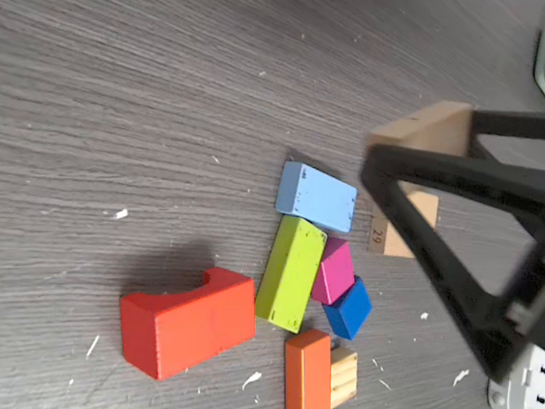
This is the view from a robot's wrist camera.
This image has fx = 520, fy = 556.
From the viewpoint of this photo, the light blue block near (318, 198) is 32cm away.
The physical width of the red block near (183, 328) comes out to 3cm.
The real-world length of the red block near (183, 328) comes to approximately 7cm.
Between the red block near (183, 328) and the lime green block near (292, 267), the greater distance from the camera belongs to the lime green block.
